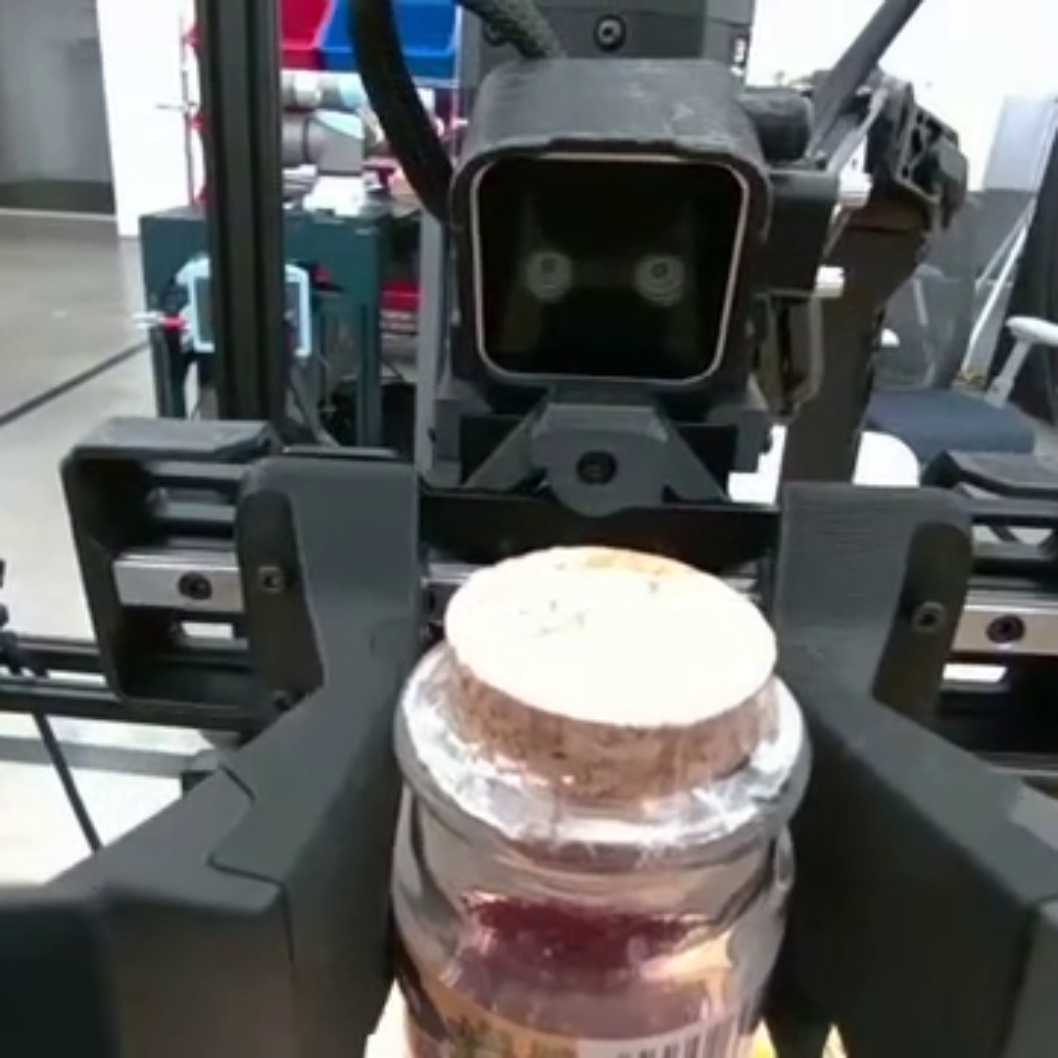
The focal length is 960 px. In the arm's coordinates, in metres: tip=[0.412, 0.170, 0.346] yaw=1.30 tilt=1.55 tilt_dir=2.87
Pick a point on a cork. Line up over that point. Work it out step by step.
Cork: at (609, 653)
Going straight down, the gripper lands at: (593, 696)
Gap right in the picture ≈ -0.001 m
Gap up in the picture ≈ -0.019 m (measured in the arm's xy plane; from this camera angle, the point appears above the landing spot)
Picture right, in the arm's axes = (cos(yaw), sin(yaw)) = (cos(1.30), sin(1.30)) = (0.267, 0.964)
Picture up, in the arm's axes = (-sin(yaw), cos(yaw)) = (-0.964, 0.267)
Move = gap right × picture right + gap up × picture up = -0.001 × (0.267, 0.964) + (-0.019) × (-0.964, 0.267) = (0.018, -0.006) m
Target = tip + move = (0.412, 0.170) + (0.018, -0.006) = (0.430, 0.164) m
Distance to move = √(0.018² + (-0.006)²) = 0.019 m
Lined up before the move (within 0.02 m)? 0.019 < 0.02, so yes
